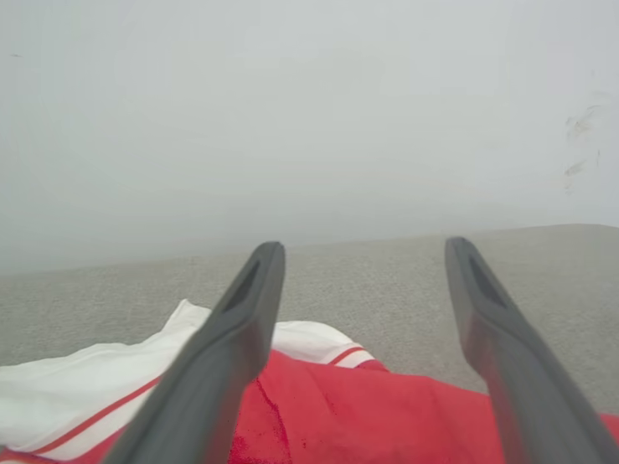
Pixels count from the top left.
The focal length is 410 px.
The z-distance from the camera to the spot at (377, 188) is six hundred fifty-five millimetres.
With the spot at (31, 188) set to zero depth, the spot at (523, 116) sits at eighty-eight millimetres.
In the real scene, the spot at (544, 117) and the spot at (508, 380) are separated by seven hundred thirty-eight millimetres, point to point.
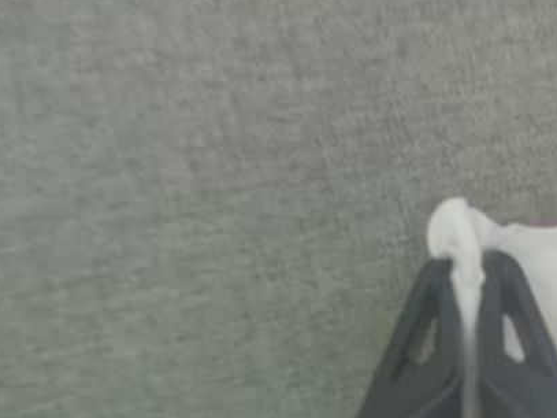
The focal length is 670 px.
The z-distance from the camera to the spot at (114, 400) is one hundred nineteen millimetres.
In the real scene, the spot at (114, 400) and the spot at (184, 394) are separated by eleven millimetres, point to point.
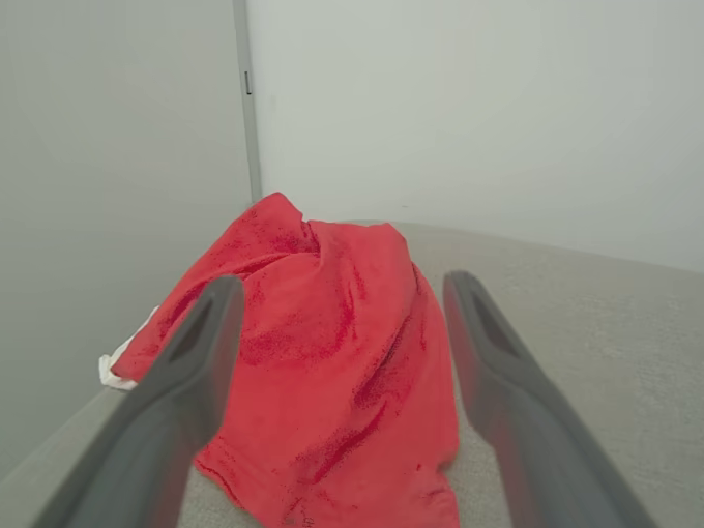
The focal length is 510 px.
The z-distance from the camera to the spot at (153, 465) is sixty-eight millimetres.
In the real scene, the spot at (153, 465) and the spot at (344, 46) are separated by seven hundred sixty-one millimetres, point to point.
